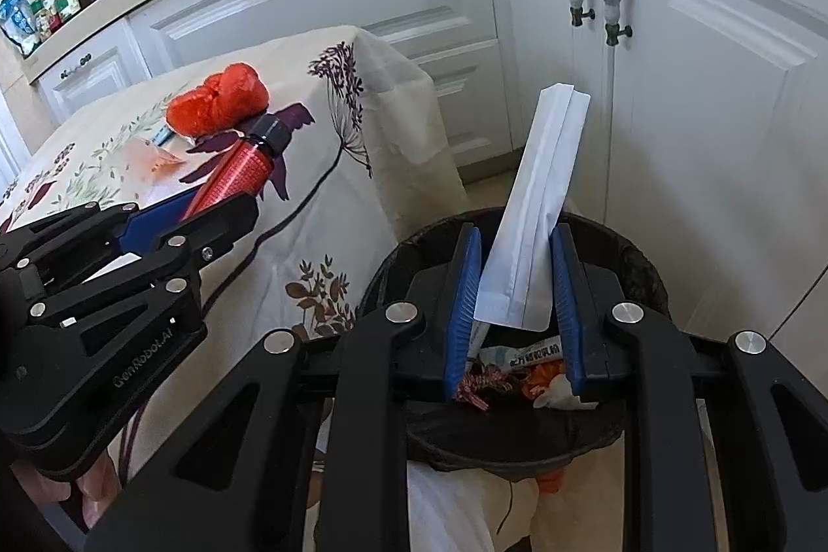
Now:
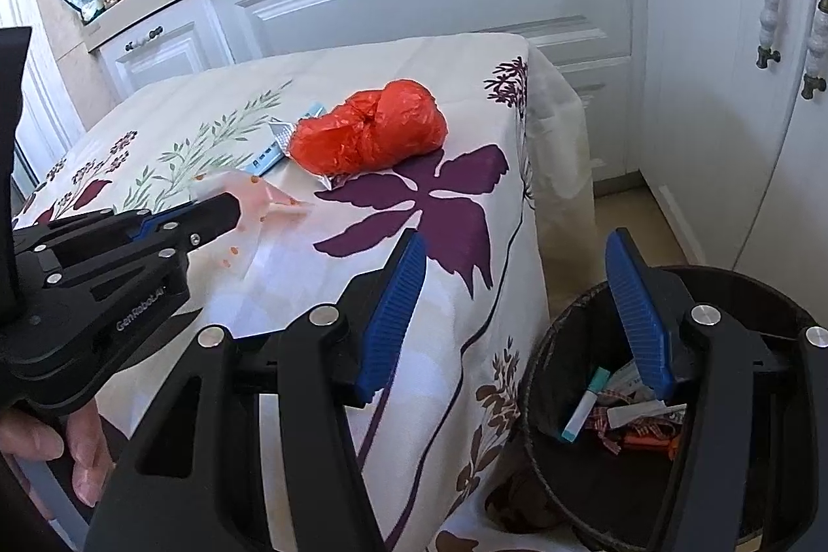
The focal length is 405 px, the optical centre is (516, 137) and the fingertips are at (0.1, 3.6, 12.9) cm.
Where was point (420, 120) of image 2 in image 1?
[244, 88]
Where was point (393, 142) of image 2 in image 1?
[229, 106]
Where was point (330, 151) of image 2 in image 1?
[191, 117]
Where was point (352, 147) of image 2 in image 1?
[205, 113]
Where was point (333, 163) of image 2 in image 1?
[194, 125]
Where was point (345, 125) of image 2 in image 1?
[198, 97]
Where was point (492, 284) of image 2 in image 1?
[288, 197]
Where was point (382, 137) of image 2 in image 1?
[222, 103]
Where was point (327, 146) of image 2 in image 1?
[189, 113]
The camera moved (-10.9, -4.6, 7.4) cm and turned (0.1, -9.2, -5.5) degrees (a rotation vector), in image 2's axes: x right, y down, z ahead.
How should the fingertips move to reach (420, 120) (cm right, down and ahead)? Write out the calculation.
Match in image 1: (244, 88)
Lens distortion: too large to triangulate
Estimated depth ≈ 21.8 cm
Right of the camera = (x - centre x) * depth / focal length = (420 - 516) * 21.8 / 405 = -5.2 cm
Down from the camera = (y - centre y) * depth / focal length = (120 - 137) * 21.8 / 405 = -0.9 cm
From the fingertips = (right, down, depth) - fingertips = (-5.2, -0.9, 21.8) - (0.1, 3.6, 12.9) = (-5.3, -4.5, 8.9) cm
Would the fingertips close on that exact spot? no
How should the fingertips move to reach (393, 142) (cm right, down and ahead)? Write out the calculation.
Match in image 1: (229, 106)
Lens distortion: too large to triangulate
Estimated depth ≈ 21.8 cm
Right of the camera ≈ -6.8 cm
Down from the camera ≈ 0.3 cm
From the fingertips = (right, down, depth) - fingertips = (-6.8, 0.3, 21.8) - (0.1, 3.6, 12.9) = (-6.9, -3.3, 8.9) cm
Would the fingertips close on that exact spot? no
